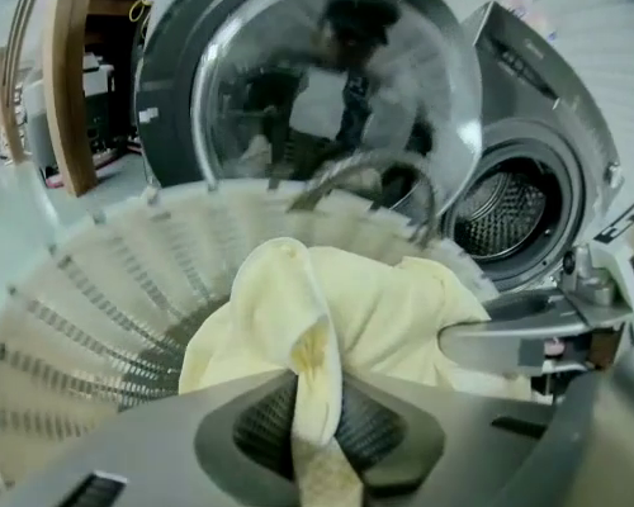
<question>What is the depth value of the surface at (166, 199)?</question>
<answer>The surface at (166, 199) sits about 0.100 m away.</answer>
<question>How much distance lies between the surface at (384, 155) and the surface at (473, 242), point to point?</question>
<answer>approx 0.569 m</answer>
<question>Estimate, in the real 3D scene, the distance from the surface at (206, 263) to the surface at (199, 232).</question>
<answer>~0.034 m</answer>
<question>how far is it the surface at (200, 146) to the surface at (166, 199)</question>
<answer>It's about 0.052 m.</answer>
